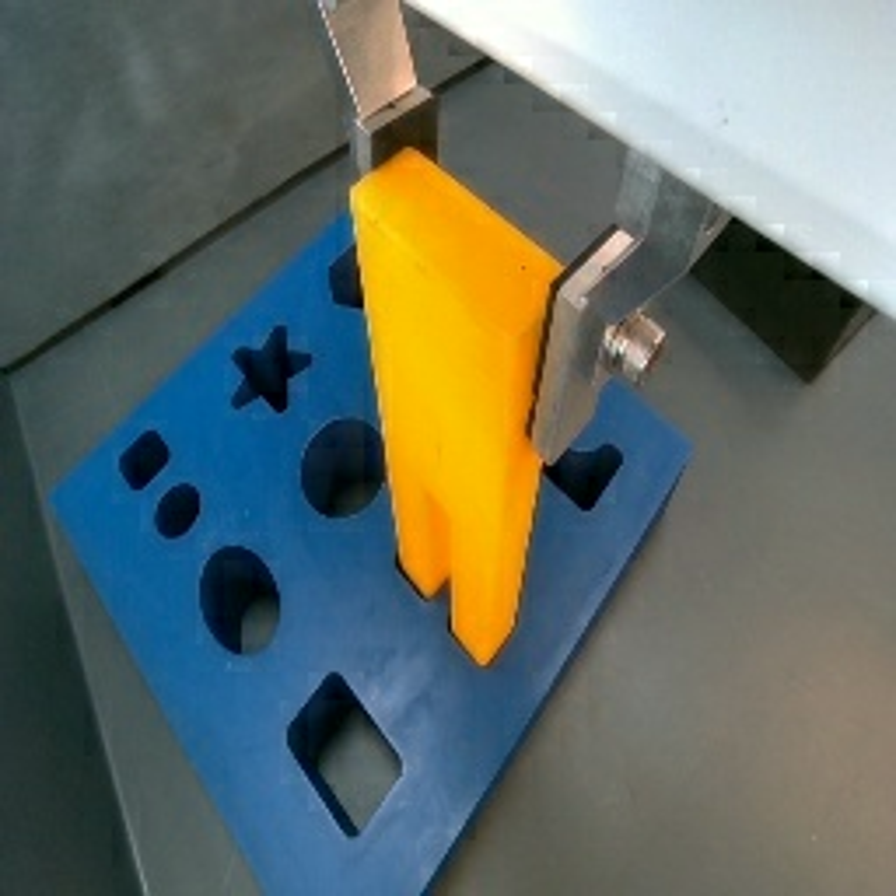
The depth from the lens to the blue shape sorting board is 10 inches.
